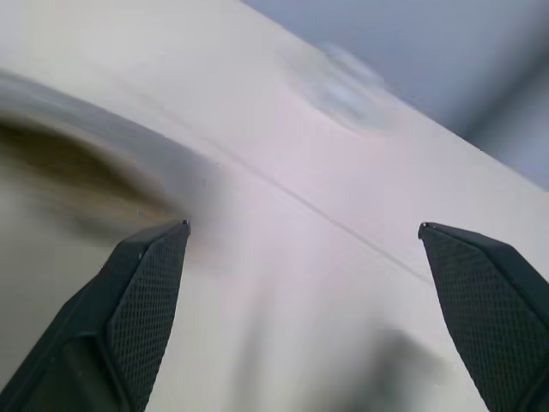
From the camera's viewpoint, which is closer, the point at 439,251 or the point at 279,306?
the point at 439,251

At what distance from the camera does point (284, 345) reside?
21.3 cm

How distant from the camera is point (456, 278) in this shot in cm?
8.2

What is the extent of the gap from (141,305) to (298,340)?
0.172 meters

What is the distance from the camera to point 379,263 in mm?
294

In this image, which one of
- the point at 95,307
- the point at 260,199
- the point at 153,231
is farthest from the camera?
the point at 260,199

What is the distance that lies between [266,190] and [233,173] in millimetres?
33

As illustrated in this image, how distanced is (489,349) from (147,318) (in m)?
0.071

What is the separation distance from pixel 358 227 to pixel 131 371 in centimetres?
28.0

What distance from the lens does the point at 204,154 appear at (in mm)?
306

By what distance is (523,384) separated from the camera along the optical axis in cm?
6.1

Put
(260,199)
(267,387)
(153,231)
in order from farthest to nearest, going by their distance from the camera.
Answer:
(260,199) → (267,387) → (153,231)

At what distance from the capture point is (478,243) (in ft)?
0.248

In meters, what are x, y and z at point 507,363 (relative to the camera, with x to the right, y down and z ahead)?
(0.046, 0.030, 0.064)

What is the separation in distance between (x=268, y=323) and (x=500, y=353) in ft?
0.544

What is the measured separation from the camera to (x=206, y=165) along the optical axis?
295 millimetres

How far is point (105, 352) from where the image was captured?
0.056 meters

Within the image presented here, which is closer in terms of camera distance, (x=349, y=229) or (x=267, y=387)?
(x=267, y=387)

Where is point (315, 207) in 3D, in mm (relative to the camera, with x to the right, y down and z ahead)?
(42, 2, 318)

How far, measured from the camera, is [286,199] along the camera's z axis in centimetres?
30.9

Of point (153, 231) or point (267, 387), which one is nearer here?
point (153, 231)

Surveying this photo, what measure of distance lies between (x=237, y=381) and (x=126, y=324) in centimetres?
14.4

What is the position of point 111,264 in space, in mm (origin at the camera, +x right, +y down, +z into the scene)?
(-32, 12, 67)
